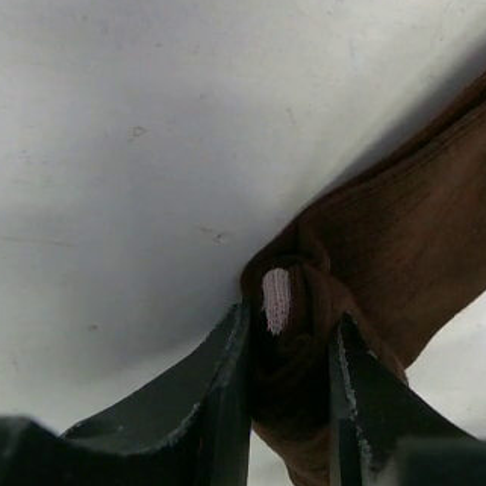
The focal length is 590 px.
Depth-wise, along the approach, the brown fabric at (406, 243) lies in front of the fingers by 2.5 cm.
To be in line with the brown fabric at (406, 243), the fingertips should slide 3.0 cm to the right.
